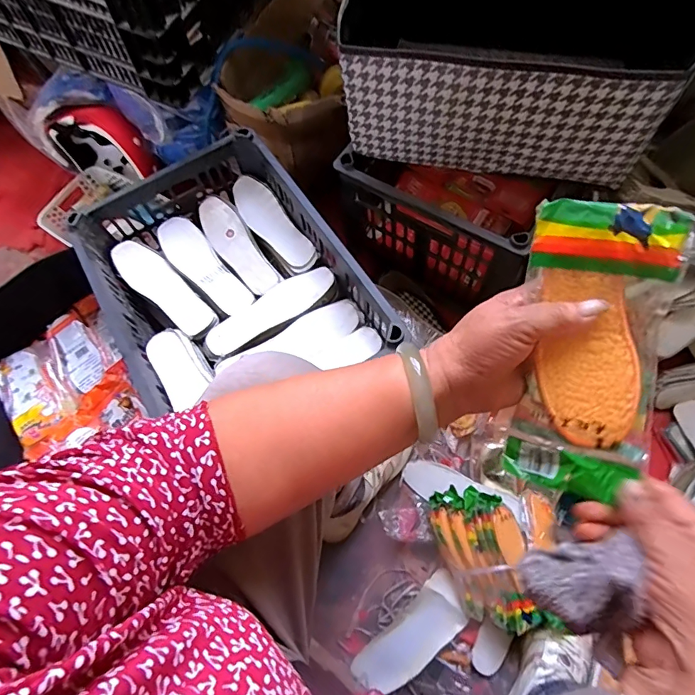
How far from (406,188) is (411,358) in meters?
0.71

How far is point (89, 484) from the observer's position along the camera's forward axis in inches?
9.37

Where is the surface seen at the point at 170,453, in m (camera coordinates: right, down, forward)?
(-0.113, 0.067, 0.286)

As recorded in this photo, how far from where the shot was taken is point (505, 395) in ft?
1.02

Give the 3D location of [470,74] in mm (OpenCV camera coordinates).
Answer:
(151, -336, 551)

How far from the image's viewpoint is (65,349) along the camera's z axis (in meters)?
0.90

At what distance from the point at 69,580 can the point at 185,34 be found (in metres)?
0.81

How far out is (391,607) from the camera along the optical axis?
704 millimetres

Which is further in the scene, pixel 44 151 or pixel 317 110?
pixel 44 151

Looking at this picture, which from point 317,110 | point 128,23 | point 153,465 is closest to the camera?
point 153,465

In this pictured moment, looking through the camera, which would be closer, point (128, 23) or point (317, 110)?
point (128, 23)

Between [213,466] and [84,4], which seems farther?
[84,4]

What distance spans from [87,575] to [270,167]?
2.249 ft

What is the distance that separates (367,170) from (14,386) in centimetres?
78.7

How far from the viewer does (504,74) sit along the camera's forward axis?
0.54m

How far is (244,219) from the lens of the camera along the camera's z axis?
2.655 ft

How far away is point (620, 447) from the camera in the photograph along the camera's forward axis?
0.30 meters

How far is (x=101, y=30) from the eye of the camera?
0.74 m

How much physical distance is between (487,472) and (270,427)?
0.58 meters

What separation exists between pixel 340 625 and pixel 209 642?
0.56 m

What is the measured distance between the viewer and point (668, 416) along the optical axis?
0.79 meters

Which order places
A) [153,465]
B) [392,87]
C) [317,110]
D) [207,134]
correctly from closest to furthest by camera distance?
[153,465], [392,87], [317,110], [207,134]

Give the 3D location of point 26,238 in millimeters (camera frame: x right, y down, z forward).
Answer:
(-766, -260, 1068)
